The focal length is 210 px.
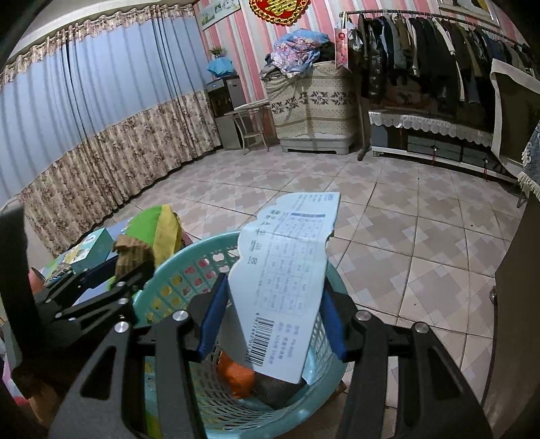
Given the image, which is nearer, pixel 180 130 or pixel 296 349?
pixel 296 349

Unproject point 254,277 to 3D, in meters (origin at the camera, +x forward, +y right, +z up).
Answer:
(0.111, -0.009, -0.031)

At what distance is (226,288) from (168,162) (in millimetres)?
2801

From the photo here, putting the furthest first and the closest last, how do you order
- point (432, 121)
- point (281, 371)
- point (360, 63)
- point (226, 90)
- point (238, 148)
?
point (238, 148), point (226, 90), point (360, 63), point (432, 121), point (281, 371)

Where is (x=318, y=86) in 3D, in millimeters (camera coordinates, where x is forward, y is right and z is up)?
(1459, 404, 1144)

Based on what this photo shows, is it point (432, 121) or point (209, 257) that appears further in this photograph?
point (432, 121)

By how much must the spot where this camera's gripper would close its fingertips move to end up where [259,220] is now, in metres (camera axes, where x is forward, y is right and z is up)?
(0.005, -0.008, 0.037)

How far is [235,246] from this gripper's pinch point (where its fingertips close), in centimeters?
16.2

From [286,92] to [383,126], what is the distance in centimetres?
92.4

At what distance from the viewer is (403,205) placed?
3.319ft

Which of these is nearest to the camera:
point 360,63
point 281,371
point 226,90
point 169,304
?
point 281,371

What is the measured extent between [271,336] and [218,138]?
10.305 feet

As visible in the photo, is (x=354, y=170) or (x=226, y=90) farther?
(x=226, y=90)

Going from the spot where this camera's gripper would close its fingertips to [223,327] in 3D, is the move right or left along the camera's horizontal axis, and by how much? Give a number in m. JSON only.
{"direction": "left", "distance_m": 0.028}

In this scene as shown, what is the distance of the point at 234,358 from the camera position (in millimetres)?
93

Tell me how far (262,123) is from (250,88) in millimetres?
572

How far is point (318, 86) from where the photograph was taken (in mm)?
1462

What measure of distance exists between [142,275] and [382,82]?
1.687 meters

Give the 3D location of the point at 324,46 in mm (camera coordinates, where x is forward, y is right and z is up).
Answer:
(1350, 488, 1595)

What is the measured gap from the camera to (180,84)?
7.078ft

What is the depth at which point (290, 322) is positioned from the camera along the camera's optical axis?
9.4 cm

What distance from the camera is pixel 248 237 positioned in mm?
125

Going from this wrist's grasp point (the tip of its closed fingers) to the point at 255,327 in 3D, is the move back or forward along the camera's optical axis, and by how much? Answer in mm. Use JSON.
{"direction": "back", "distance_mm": 32}

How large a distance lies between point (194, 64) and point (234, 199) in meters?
2.337

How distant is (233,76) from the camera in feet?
7.288

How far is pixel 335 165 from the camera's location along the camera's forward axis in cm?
159.5

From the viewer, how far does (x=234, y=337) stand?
0.099 meters
